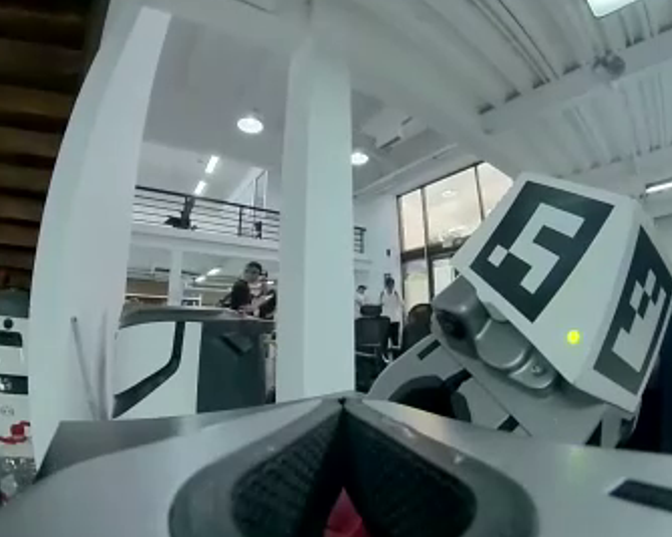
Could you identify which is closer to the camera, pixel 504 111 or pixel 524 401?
pixel 524 401

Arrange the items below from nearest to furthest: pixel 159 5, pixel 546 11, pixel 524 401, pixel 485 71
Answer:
pixel 524 401
pixel 159 5
pixel 546 11
pixel 485 71

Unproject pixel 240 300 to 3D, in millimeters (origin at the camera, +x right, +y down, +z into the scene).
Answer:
(-1145, 393, 3559)

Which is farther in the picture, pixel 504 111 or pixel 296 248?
pixel 504 111

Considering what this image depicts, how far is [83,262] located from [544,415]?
1474 millimetres

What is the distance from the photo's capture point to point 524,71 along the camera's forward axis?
1.684m

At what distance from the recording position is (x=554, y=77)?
1.668 metres

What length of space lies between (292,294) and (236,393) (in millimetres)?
572

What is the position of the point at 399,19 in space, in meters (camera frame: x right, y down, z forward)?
(0.360, -1.404, 1.388)

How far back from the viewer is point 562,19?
1.188 meters

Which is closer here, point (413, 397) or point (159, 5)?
point (413, 397)

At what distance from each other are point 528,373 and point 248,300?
3.642m

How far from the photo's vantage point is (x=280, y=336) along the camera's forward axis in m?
1.184

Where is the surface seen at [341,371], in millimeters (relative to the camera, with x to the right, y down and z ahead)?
(18, 376, 1087)

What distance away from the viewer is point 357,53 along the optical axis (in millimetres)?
1382

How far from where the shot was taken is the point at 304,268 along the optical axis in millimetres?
1052

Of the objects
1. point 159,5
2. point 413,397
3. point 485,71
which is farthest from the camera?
point 485,71

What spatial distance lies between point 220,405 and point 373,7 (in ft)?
7.037

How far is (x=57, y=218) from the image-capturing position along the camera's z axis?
790 millimetres

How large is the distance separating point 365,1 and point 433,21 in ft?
1.370

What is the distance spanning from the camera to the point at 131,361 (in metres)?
1.120

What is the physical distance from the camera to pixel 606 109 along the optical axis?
1.901 metres

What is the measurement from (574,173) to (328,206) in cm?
369.6
